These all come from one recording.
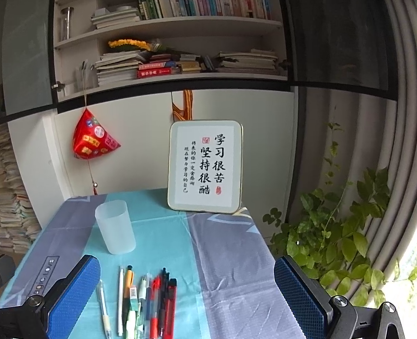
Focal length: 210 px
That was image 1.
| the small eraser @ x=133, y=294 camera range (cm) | 26 |
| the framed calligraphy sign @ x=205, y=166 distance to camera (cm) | 54 |
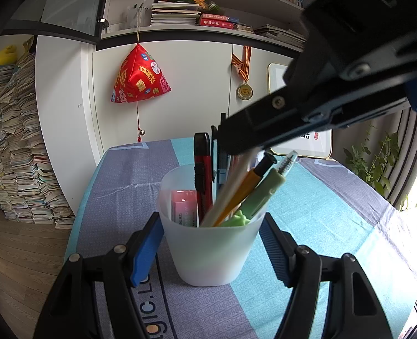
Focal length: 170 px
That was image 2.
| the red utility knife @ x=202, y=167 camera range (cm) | 13 |
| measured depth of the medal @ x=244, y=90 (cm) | 62 |
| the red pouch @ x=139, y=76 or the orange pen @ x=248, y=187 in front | orange pen |
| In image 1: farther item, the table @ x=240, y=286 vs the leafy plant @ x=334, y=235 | leafy plant |
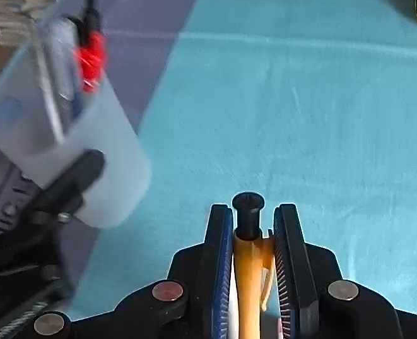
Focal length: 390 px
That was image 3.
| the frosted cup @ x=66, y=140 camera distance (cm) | 18 |
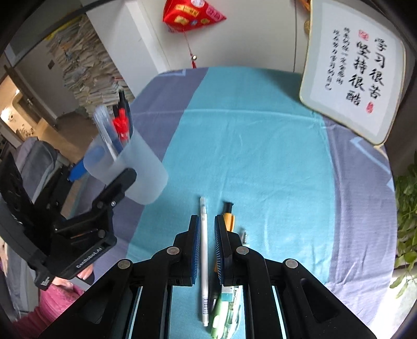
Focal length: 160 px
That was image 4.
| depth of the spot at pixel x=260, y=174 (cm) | 20 |
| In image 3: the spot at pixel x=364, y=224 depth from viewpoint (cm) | 22 |
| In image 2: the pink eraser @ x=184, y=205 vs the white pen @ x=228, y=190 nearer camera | white pen |
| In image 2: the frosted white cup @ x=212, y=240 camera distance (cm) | 9 |
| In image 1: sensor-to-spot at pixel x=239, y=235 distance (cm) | 44 |
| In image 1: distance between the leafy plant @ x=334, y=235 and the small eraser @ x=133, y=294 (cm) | 58 |
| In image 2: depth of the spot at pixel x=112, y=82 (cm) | 48 |
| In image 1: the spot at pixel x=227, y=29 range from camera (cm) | 85 |
